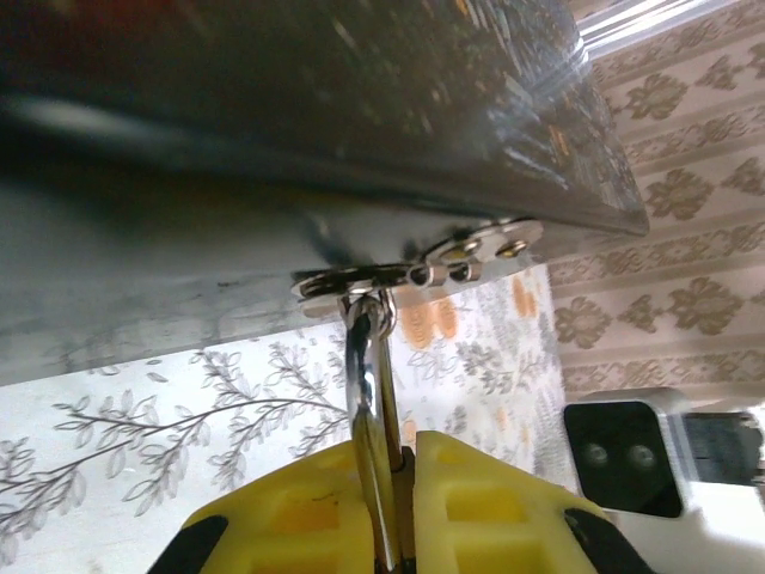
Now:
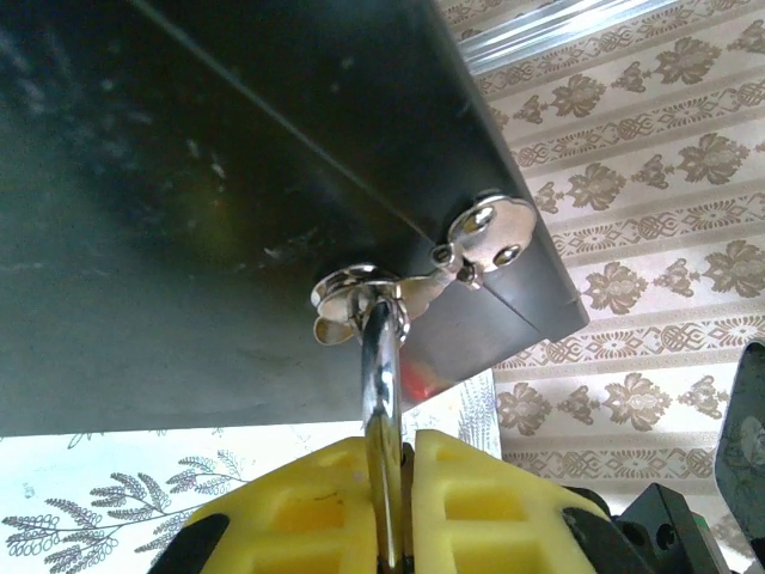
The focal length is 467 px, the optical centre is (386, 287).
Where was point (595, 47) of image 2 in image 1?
[676, 43]
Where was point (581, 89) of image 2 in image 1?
[660, 89]
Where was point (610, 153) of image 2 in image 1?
[694, 158]
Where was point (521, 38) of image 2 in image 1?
[591, 39]
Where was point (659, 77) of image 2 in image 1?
[752, 71]
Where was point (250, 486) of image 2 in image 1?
on the gripper
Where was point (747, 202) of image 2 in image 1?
out of view
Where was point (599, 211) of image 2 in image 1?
[683, 221]
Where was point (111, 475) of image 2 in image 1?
hidden
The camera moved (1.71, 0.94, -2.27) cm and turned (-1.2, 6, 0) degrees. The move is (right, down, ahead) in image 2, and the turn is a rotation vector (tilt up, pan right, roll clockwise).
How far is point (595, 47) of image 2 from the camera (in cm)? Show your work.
In image 1: (676, 43)
Lens distortion: small
Without the rotation = (676, 43) rotated by (1.2, -6, 0) degrees = (615, 45)
Shift in x = 615 − 595 = 20 px
Pixels from centre = 615 − 386 = 229 px
Depth = (focal length × move right − pixels from centre × move ahead) ÷ shift = (467 × 1.71 − 229 × (-2.27)) ÷ 20 = (798.57 − (-519.83)) ÷ 20 = 1318.4 ÷ 20 = 65.9 cm
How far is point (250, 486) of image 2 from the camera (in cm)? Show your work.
In image 1: it moves with the camera, so can't triangulate
Depth ≈ 7.1 cm
